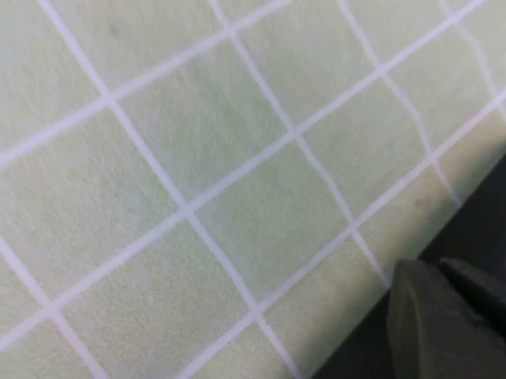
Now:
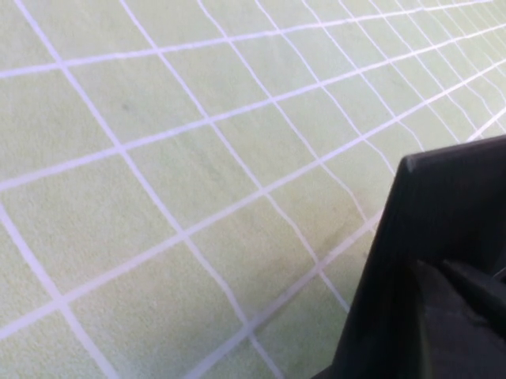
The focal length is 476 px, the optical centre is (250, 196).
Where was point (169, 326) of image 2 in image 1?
[166, 322]
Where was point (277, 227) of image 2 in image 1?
[306, 181]
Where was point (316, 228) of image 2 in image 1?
[358, 175]
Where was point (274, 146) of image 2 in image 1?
[319, 60]
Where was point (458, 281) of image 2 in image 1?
on the gripper
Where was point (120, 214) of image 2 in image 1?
[112, 193]
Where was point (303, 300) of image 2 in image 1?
[327, 269]
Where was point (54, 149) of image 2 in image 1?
[28, 116]
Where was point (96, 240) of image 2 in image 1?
[84, 231]
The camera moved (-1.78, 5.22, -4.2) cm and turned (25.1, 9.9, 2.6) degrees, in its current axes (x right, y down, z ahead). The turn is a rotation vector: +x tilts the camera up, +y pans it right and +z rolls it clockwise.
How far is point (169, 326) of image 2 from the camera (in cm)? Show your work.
Same point in image 1: (166, 322)
Lens distortion: small
Corrected for the turn = (166, 322) rotated by (-25.1, -9.9, -2.6) degrees = (54, 619)
Shift in y = 619 - 326 = 293 px
Pixels from centre = 619 - 196 = 423 px
Depth = (focal length * move down - pixels from centre * move ahead) / shift = (476 * 5.22 - 423 * (-4.2)) / 293 = (2484.72 - (-1776.6)) / 293 = 4261.32 / 293 = 14.5 cm
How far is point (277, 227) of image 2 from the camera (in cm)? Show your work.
Same point in image 1: (306, 181)
Lens distortion: small
Corrected for the turn = (306, 181) rotated by (-25.1, -9.9, -2.6) degrees = (228, 400)
Shift in y = 400 - 227 = 173 px
Pixels from centre = 400 - 196 = 204 px
Depth = (focal length * move down - pixels from centre * move ahead) / shift = (476 * 5.22 - 204 * (-4.2)) / 173 = (2484.72 - (-856.8)) / 173 = 3341.52 / 173 = 19.3 cm
